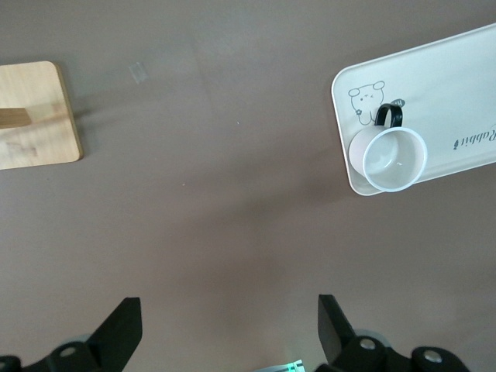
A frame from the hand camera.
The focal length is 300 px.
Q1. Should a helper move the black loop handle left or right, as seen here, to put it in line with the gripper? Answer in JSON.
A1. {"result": "left"}

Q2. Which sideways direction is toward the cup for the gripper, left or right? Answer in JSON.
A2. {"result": "right"}

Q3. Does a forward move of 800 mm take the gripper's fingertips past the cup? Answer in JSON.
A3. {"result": true}

